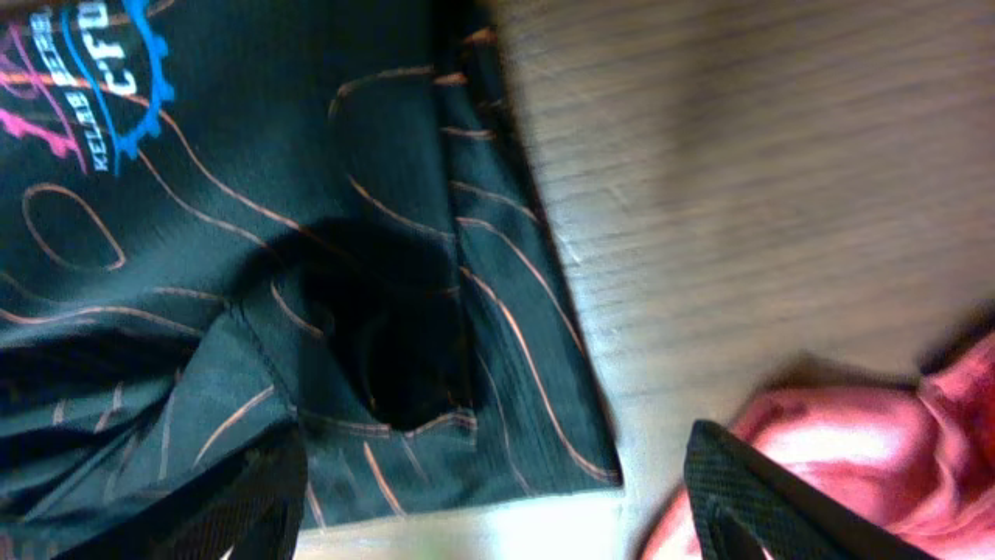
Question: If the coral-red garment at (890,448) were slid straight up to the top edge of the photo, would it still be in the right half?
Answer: Yes.

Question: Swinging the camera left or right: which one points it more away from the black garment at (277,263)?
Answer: Right.

